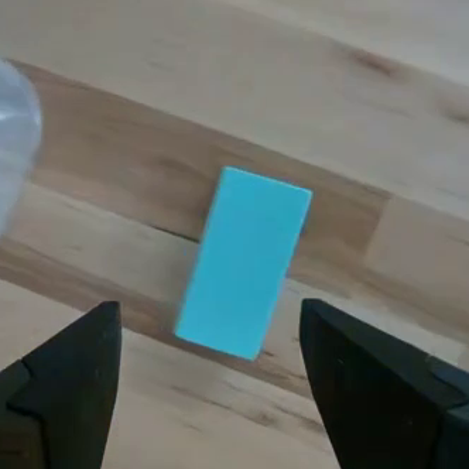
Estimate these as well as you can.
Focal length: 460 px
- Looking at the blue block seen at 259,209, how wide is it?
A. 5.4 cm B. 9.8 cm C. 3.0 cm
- C. 3.0 cm
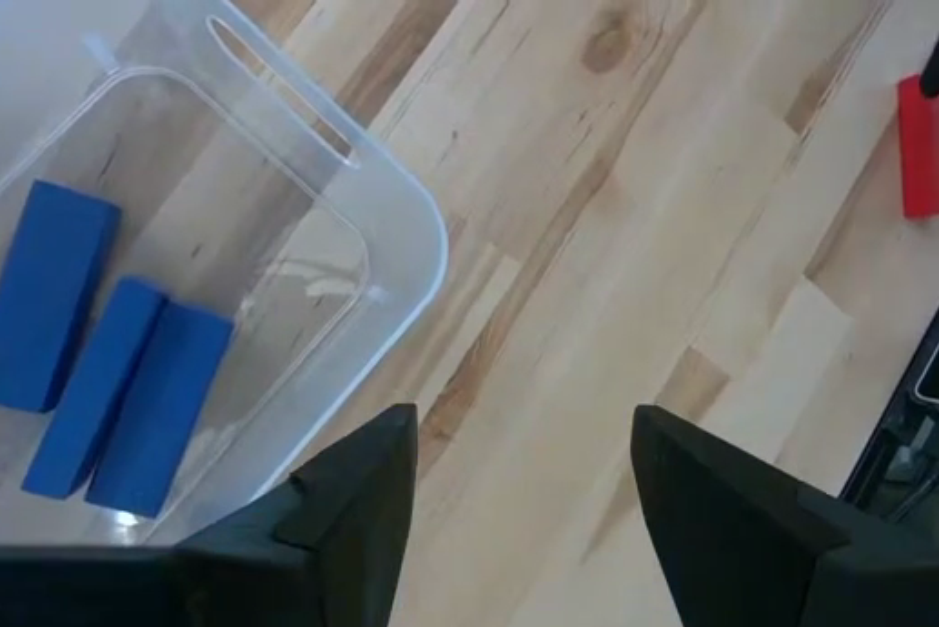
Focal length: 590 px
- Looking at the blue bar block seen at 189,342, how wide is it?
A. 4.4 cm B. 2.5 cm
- B. 2.5 cm
